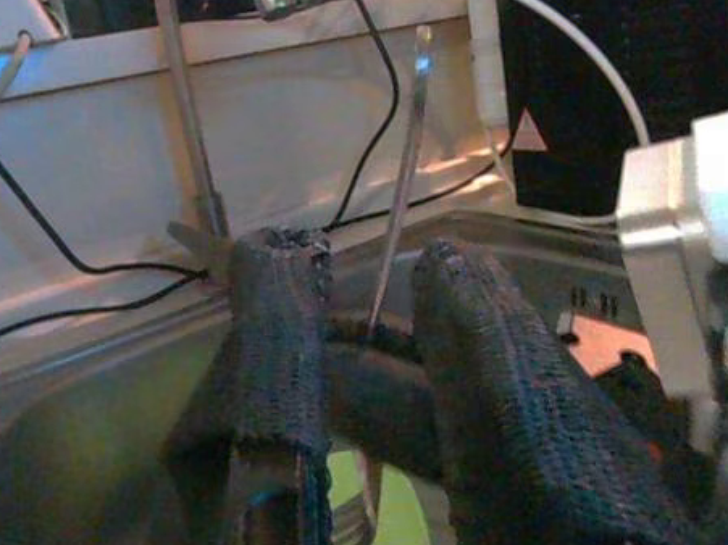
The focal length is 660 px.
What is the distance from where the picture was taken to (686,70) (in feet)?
1.64

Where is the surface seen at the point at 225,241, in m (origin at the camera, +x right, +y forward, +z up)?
(-0.118, 0.542, 0.026)

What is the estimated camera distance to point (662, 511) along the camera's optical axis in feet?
0.20

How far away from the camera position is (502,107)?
2.099 feet

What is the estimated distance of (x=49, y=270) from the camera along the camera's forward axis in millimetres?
540

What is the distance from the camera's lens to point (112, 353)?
0.50m

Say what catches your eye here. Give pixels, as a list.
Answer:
- fork [407,166]

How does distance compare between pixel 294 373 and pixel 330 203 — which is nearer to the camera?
pixel 294 373

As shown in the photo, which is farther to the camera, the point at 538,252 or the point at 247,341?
the point at 538,252

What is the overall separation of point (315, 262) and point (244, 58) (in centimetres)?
56.2

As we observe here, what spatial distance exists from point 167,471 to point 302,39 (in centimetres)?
59.4

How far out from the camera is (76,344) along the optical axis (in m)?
0.51

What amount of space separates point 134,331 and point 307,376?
0.49 metres

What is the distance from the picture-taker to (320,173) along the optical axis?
2.259ft

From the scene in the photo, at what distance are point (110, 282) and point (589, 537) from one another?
1.850 ft

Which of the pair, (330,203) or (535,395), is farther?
(330,203)

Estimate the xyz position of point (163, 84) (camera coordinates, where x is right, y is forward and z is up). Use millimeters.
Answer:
(-176, 547, 164)

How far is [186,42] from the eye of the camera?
1.787 ft
